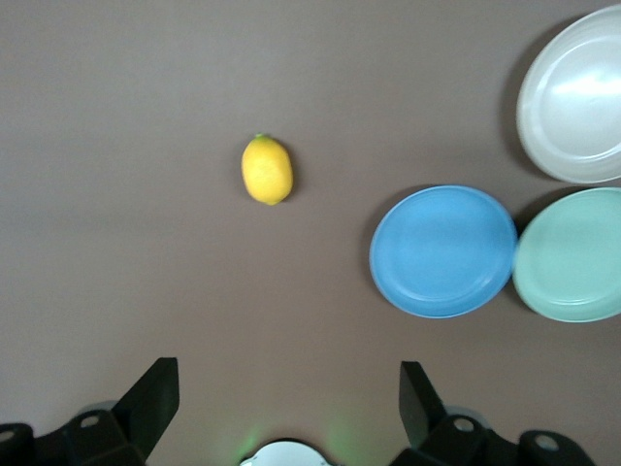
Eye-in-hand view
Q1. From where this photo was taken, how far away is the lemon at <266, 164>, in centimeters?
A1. about 46.5 centimeters

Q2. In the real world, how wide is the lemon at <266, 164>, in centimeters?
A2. about 6.2 centimeters

